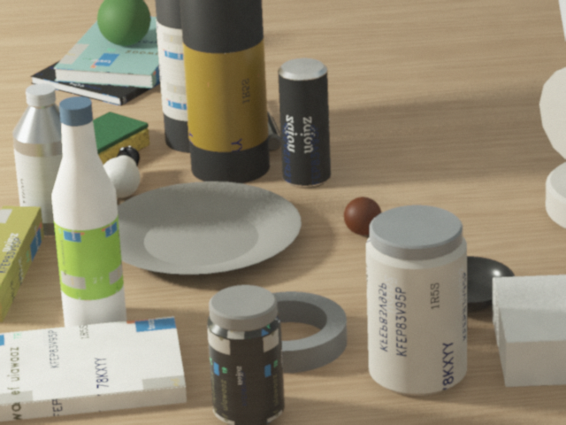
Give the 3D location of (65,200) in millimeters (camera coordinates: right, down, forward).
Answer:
(-201, -11, 1915)

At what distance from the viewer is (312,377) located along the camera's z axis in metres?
1.89

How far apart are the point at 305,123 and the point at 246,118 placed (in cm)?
6.9

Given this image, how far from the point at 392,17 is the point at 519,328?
897 millimetres

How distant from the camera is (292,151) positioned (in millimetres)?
2223

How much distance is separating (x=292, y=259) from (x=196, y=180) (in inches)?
8.67

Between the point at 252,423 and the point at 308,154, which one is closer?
the point at 252,423

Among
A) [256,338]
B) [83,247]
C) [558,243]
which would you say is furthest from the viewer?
[558,243]

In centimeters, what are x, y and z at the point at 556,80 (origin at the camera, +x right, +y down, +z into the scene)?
(27.6, -13.3, 208.2)

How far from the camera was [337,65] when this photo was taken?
2546 mm

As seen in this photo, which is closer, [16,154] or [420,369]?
[420,369]

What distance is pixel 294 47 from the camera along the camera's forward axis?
8.541ft

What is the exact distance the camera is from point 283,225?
2136mm

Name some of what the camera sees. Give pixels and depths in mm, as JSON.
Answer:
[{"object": "bulb", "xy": [124, 171], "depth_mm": 2215}, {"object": "ball", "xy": [361, 214], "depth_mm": 2114}]

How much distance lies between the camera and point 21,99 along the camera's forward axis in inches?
98.05

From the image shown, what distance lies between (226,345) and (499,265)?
0.36 metres

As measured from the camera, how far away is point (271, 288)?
2046mm

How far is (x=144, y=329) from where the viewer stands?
1.95 metres
